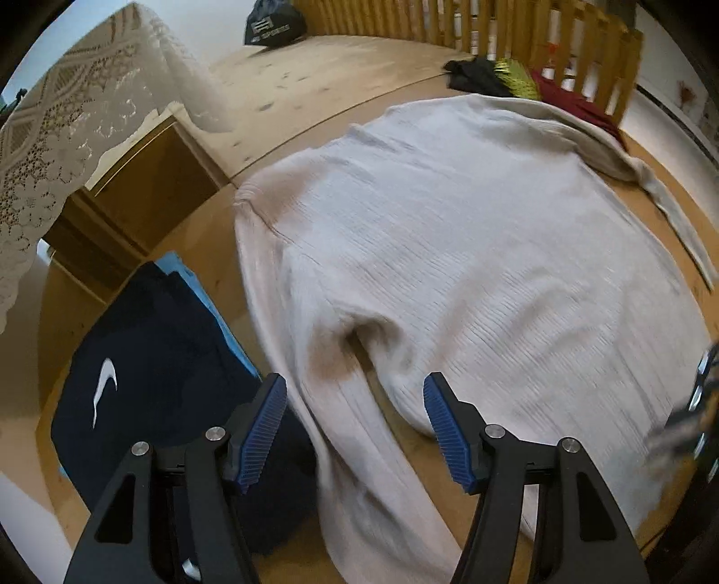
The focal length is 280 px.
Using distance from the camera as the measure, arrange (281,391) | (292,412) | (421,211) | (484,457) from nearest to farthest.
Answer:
1. (484,457)
2. (281,391)
3. (292,412)
4. (421,211)

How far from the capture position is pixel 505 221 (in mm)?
206

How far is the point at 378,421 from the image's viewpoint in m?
0.162

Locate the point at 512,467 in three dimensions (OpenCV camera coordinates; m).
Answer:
(0.041, 0.043, 0.056)

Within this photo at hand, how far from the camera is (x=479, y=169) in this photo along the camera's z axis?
23.4cm

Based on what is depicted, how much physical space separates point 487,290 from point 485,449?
0.141 metres

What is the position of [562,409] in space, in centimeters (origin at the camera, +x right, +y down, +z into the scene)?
(14.2, 7.2, 14.3)

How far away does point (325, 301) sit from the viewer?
0.653 ft

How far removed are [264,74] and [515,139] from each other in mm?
564

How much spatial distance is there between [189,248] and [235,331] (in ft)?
0.390

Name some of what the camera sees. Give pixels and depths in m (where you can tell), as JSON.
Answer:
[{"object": "wooden tabletop", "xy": [341, 76], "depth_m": 0.374}, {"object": "folded navy garment", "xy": [157, 373]}, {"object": "white swoosh logo", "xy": [104, 386]}, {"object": "dark bag", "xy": [274, 22]}, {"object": "pale ribbed sweater", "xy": [449, 251], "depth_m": 0.202}]

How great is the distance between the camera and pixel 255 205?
0.812ft

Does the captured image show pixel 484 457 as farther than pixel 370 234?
No

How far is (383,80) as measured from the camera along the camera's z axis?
344mm

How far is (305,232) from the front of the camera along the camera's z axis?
0.227 meters

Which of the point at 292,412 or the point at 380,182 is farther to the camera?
the point at 380,182

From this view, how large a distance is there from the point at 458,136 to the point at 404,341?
244 mm

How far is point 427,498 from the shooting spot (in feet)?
0.449
